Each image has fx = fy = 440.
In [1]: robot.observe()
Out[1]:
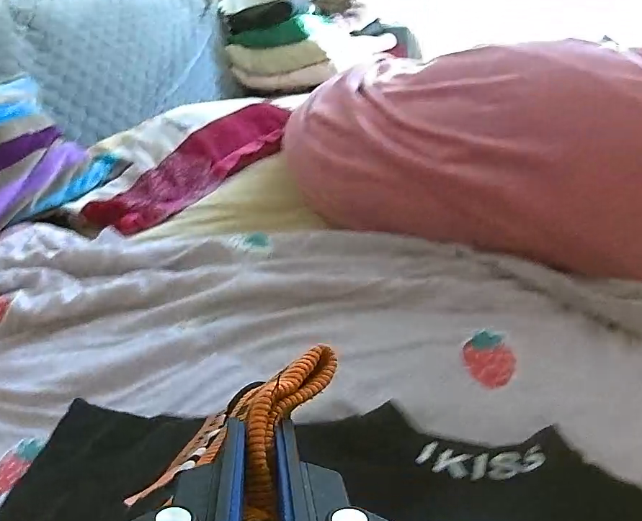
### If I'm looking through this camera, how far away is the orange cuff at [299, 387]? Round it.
13 cm

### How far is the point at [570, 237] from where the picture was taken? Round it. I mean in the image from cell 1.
41 cm

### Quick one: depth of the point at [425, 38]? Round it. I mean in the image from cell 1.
235 cm

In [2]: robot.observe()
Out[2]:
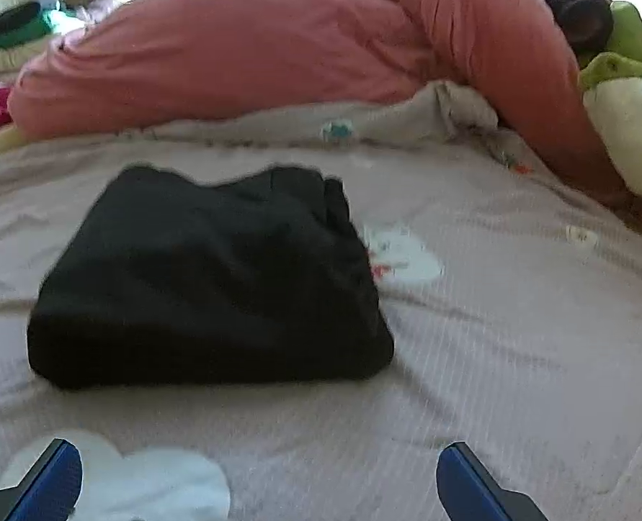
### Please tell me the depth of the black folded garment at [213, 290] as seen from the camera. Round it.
23 cm

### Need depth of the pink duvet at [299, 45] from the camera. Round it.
56 cm

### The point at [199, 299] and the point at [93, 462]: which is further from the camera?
the point at [199, 299]

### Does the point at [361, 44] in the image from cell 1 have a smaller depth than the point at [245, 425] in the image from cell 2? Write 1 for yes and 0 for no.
0

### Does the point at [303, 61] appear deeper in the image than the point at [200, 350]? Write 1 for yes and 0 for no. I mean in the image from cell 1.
1

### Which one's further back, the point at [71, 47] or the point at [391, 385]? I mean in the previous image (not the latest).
the point at [71, 47]

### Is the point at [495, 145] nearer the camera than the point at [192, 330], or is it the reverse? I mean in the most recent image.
the point at [192, 330]

